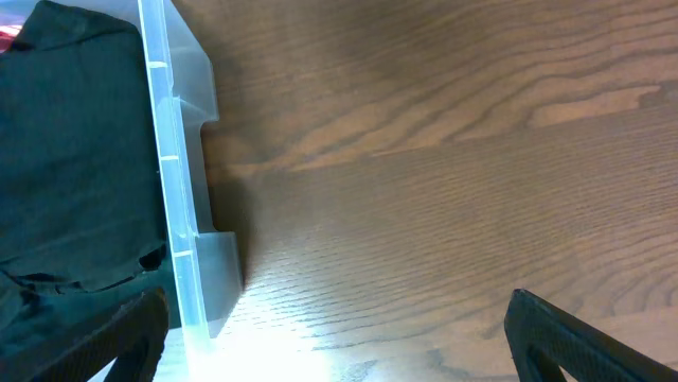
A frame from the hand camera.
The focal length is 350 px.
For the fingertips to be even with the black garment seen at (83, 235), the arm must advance 12.7 cm.
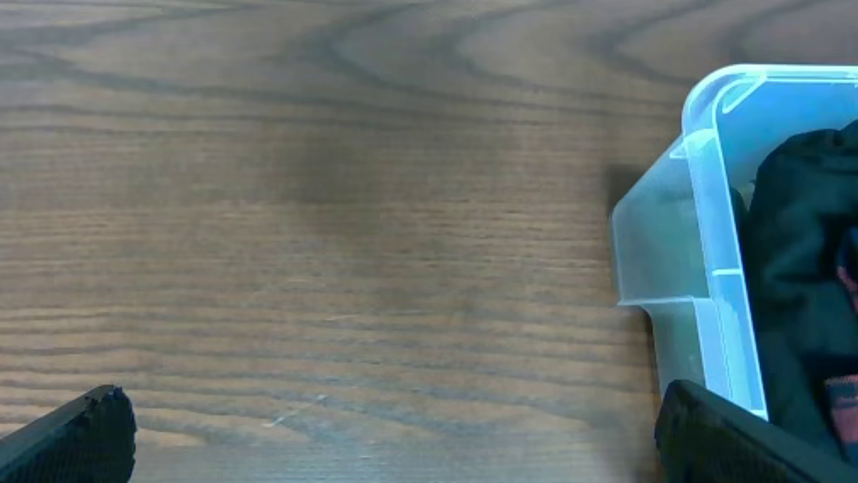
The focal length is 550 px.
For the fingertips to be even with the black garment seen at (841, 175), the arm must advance 17.0 cm.
